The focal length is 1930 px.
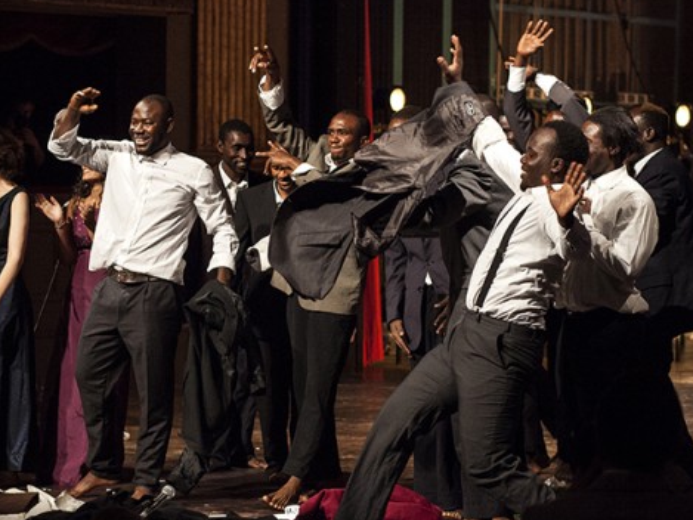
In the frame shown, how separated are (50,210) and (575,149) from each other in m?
3.15

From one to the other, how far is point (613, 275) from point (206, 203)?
2.10 metres

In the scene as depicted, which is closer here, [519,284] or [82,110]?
[519,284]

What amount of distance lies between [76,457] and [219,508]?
39.8 inches

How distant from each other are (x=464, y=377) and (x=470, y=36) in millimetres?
9330

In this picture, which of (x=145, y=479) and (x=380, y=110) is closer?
(x=145, y=479)

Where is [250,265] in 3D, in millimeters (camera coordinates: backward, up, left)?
(-8982, -24, 447)

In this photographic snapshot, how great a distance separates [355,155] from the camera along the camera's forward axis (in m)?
7.28

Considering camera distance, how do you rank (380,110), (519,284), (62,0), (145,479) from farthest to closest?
(380,110)
(62,0)
(145,479)
(519,284)

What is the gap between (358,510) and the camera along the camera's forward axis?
6.61 meters

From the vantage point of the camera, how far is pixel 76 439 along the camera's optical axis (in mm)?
8711

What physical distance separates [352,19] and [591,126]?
678cm

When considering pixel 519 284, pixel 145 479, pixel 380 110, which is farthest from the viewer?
pixel 380 110

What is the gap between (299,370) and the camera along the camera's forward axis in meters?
8.36

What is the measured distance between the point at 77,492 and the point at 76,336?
903mm

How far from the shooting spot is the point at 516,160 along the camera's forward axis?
699cm

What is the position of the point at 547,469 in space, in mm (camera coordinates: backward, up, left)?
(-8998, -969, -930)

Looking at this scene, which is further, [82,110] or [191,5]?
[191,5]

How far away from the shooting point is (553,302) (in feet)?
22.3

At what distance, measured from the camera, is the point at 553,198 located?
20.0 ft

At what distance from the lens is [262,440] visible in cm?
984

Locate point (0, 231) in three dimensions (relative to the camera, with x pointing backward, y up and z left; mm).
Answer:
(-8525, 128, 1534)

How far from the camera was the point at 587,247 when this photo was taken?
21.0ft
